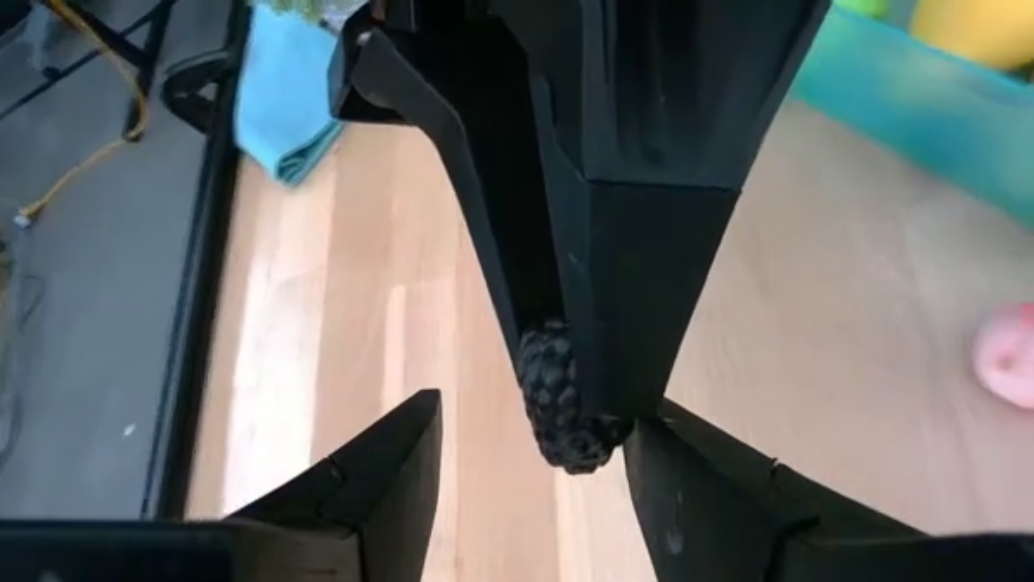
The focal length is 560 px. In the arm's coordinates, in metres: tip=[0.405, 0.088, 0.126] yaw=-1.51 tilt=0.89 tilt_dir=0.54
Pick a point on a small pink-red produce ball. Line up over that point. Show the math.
Small pink-red produce ball: at (1005, 340)
Where the gripper would land: (680, 484)
Error right in the picture ≈ 0.102 m
Error up in the picture ≈ 0.034 m
Picture right, in the arm's axes = (cos(yaw), sin(yaw)) = (cos(-1.51), sin(-1.51)) = (0.061, -0.998)
Picture up, in the arm's axes = (-sin(yaw), cos(yaw)) = (0.998, 0.061)
Move = error right × picture right + error up × picture up = 0.102 × (0.061, -0.998) + 0.034 × (0.998, 0.061) = (0.040, -0.100) m
Target = tip + move = (0.405, 0.088) + (0.040, -0.100) = (0.445, -0.012) m
Distance to move = √(0.040² + (-0.100)²) = 0.108 m
Lined up to begin with (within 0.02 m)? 0.108 ≥ 0.02, so no
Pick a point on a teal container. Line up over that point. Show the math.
Teal container: at (936, 106)
Where the gripper would land: (680, 484)
Error right in the picture ≈ 0.100 m
Error up in the picture ≈ 0.102 m
Picture right, in the arm's axes = (cos(yaw), sin(yaw)) = (cos(-1.51), sin(-1.51)) = (0.061, -0.998)
Picture up, in the arm's axes = (-sin(yaw), cos(yaw)) = (0.998, 0.061)
Move = error right × picture right + error up × picture up = 0.100 × (0.061, -0.998) + 0.102 × (0.998, 0.061) = (0.108, -0.094) m
Target = tip + move = (0.405, 0.088) + (0.108, -0.094) = (0.513, -0.006) m
Distance to move = √(0.108² + (-0.094)²) = 0.143 m
Lined up to begin with (within 0.02 m)? 0.143 ≥ 0.02, so no
